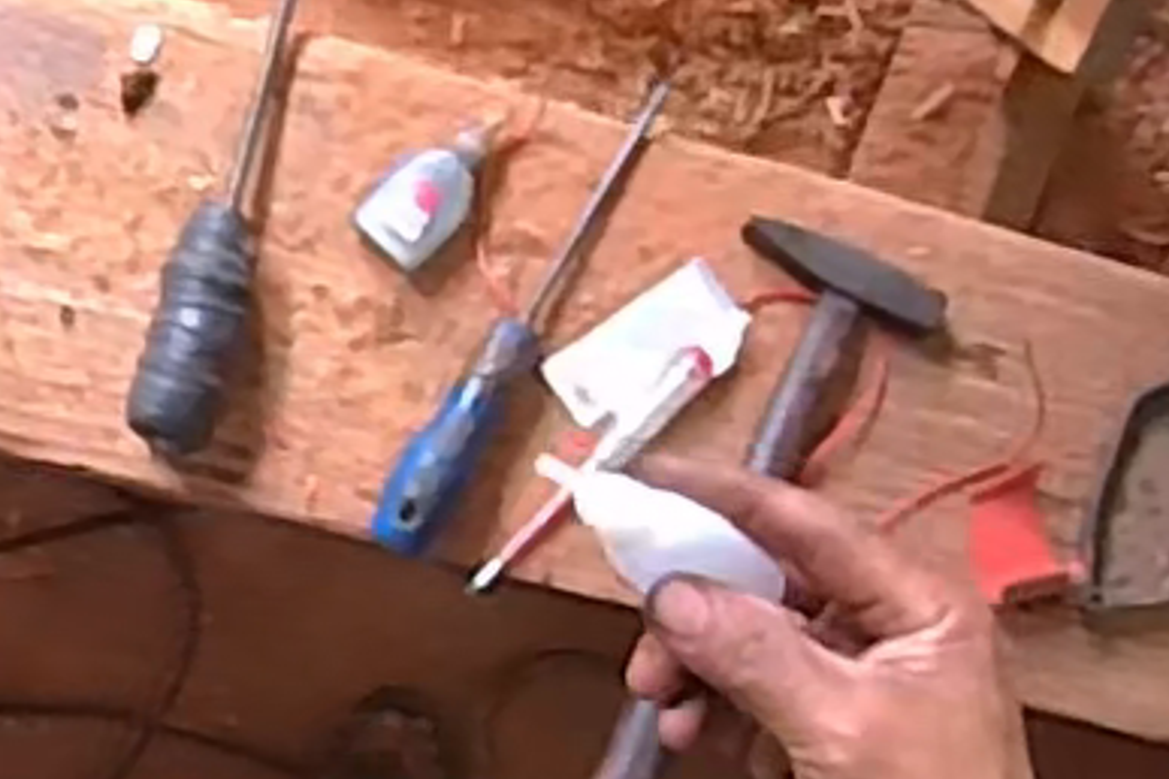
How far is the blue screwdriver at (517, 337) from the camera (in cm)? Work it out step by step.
Edge pixels: (669, 89), (386, 548)
True span across the view: about 22.0 cm
Span in the image = sqrt((669 - 386)^2 + (548 - 89)^2) = 539 px
Focal length: about 1790 px
Distance from the camera = focal length * true span / span in the image = 1790 * 22.0 / 539 = 73.1 cm
